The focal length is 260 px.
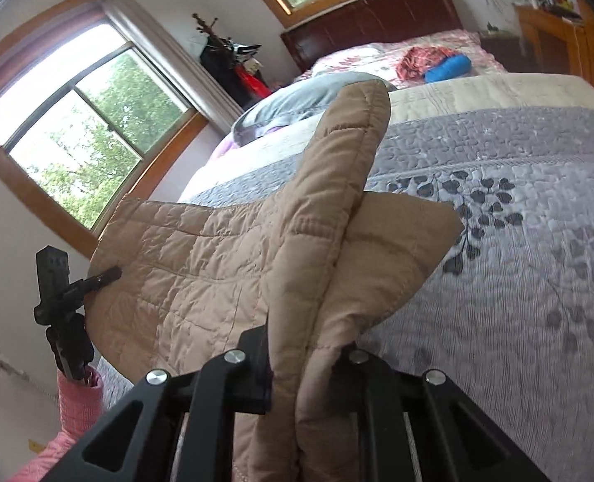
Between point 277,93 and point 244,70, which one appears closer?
point 277,93

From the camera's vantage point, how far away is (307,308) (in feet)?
0.30

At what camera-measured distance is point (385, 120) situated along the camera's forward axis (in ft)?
0.37

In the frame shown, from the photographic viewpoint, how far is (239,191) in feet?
2.12

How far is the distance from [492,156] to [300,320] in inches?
15.18

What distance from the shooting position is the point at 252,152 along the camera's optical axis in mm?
785

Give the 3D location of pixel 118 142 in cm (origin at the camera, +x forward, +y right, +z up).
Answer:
(142.0, -131.1, 73.4)

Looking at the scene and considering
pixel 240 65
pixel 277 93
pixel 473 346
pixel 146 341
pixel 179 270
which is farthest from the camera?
pixel 240 65

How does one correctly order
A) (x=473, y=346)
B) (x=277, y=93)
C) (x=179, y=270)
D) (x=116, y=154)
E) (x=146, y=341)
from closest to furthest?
(x=473, y=346) → (x=146, y=341) → (x=179, y=270) → (x=277, y=93) → (x=116, y=154)

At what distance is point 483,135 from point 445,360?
1.167 feet

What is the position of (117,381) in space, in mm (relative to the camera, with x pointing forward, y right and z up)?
(484, -495, -382)

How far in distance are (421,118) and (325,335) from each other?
498mm

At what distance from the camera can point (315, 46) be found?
81.39 inches

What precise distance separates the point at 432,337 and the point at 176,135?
2.09 m

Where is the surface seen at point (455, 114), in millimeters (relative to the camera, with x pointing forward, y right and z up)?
(373, 304, 245)

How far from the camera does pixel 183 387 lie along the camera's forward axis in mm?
68

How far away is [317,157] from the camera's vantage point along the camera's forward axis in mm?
115

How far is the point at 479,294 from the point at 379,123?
21.6 centimetres

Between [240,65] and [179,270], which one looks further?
[240,65]

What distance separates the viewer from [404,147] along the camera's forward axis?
0.40 metres

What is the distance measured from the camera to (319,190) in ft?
0.34

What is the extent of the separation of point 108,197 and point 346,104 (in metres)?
1.84

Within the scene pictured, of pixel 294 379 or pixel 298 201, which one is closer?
pixel 294 379
